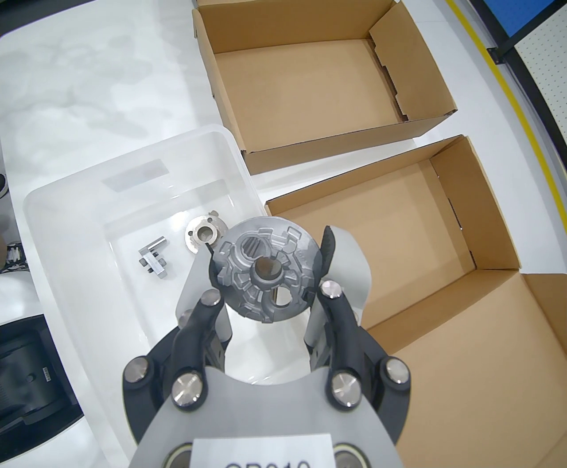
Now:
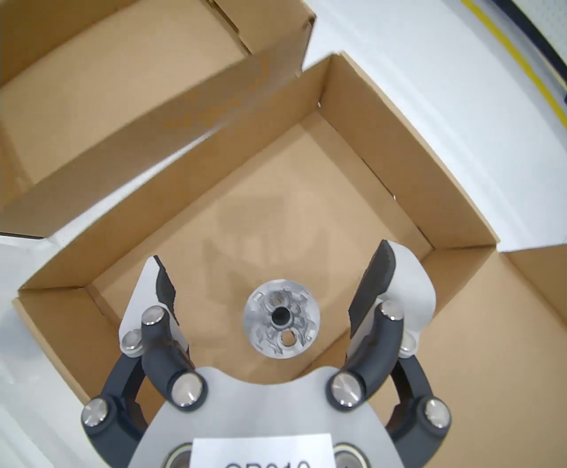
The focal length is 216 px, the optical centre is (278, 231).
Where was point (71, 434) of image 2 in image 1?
hidden
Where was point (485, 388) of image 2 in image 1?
[508, 341]
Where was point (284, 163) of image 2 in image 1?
[402, 185]
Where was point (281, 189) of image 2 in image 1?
[398, 201]
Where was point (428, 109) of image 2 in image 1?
hidden
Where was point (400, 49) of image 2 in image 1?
[475, 136]
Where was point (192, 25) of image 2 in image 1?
[365, 76]
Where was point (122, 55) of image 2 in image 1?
[318, 75]
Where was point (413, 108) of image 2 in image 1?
hidden
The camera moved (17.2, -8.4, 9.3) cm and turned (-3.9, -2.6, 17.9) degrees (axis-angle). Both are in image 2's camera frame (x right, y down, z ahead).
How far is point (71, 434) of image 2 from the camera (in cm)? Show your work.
Match in image 1: hidden, so can't triangulate
Depth by eye: about 18.3 cm
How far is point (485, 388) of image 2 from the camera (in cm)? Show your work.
Match in image 1: (508, 341)
Lens distortion: too large to triangulate
Depth by eye: about 13.3 cm
